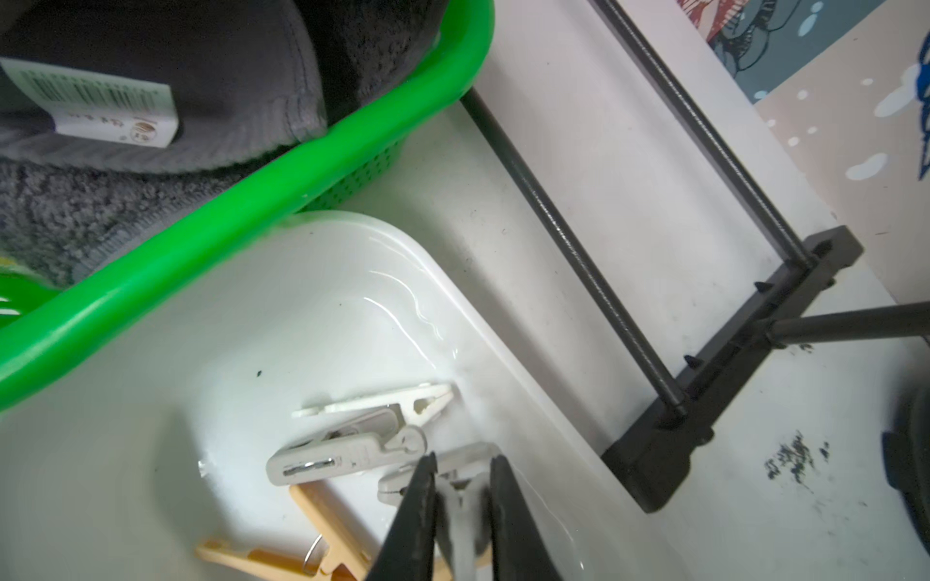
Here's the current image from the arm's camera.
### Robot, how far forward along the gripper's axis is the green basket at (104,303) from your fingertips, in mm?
6 millimetres

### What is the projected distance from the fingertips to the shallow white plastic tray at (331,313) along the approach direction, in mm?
94 millimetres

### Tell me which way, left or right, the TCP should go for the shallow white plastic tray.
left

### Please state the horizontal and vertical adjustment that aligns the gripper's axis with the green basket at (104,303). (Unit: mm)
88 millimetres to the left, 49 millimetres up

